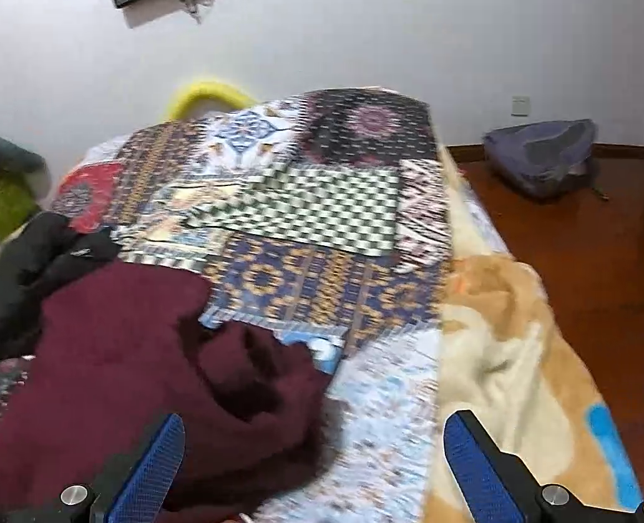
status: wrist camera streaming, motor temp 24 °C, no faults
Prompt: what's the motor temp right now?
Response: 24 °C

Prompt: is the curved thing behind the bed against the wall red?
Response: No, it's yellow.

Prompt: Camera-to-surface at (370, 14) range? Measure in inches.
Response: 46.8

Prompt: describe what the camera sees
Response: A bed with a patchwork cover, a tan fuzzy blanket and some dark clothes on it, with a greyish bag on the wooden floor by the wall and two blue-padded gripper fingers in front.

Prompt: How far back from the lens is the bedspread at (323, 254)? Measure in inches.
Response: 18.3

